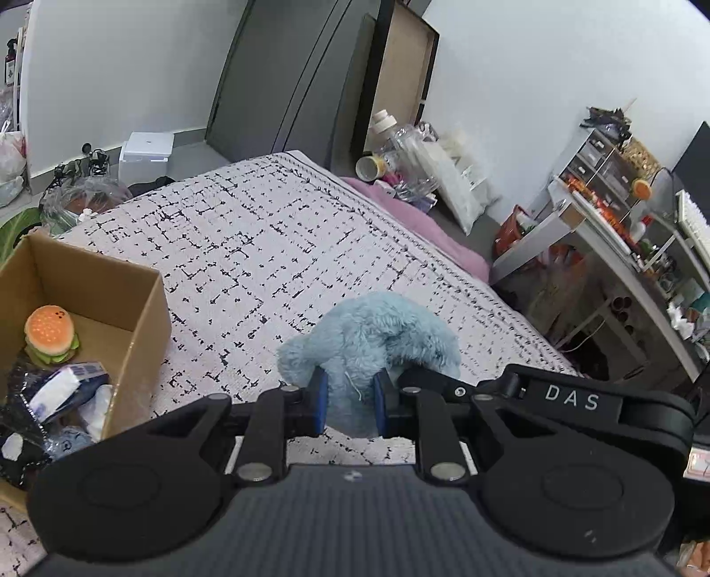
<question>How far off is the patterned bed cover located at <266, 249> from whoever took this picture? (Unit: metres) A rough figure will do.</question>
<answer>Roughly 0.41 m</answer>
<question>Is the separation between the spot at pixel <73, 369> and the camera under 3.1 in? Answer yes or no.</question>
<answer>No</answer>
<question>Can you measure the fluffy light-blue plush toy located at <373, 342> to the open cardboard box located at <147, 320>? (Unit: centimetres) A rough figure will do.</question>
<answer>Roughly 16 cm</answer>
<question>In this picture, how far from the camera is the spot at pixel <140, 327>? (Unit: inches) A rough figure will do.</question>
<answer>Roughly 7 in</answer>
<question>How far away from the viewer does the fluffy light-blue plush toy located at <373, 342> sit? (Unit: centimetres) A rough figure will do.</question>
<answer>Roughly 14 cm</answer>
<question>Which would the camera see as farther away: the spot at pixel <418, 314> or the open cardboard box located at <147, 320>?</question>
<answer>The open cardboard box located at <147, 320></answer>
